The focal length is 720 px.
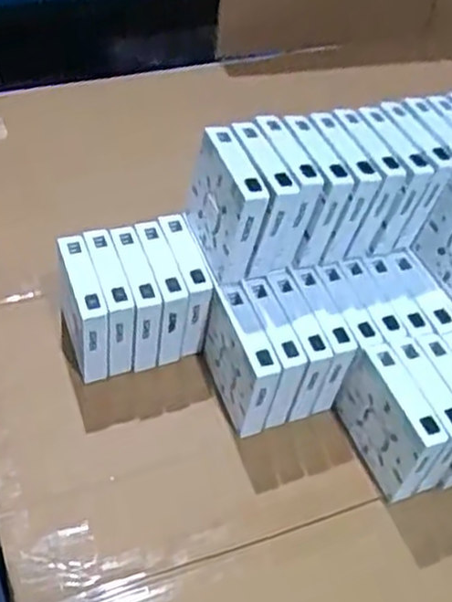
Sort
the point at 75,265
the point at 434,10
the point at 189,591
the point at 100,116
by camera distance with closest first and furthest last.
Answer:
the point at 189,591 < the point at 75,265 < the point at 100,116 < the point at 434,10

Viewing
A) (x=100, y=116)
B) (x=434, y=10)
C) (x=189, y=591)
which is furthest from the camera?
(x=434, y=10)

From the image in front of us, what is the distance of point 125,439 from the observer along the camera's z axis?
1.845 ft

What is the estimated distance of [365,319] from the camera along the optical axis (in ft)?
1.84

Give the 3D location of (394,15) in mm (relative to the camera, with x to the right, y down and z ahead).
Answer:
(232, -396, 1008)

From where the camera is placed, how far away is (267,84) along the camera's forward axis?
3.064 ft

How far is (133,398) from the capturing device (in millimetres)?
584

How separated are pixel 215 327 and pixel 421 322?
16.0 centimetres

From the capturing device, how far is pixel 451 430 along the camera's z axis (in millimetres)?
503

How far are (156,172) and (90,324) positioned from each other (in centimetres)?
48.2

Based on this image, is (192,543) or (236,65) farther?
(236,65)

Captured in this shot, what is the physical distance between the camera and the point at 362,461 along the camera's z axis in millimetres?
577

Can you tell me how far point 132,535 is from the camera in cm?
51.4

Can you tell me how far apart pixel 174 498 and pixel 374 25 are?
2.480ft

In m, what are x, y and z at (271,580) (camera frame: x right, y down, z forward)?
(0.031, 0.194, 0.512)

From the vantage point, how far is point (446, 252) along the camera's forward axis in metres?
0.58

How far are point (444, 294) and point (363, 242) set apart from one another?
7.5 centimetres

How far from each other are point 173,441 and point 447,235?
27.0 centimetres

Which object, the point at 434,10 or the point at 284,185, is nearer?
the point at 284,185

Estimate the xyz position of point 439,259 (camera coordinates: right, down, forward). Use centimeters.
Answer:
(17.0, -3.3, 58.7)

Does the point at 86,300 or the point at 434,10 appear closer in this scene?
the point at 86,300

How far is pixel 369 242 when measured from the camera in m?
0.59

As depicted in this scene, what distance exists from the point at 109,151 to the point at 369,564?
620 mm
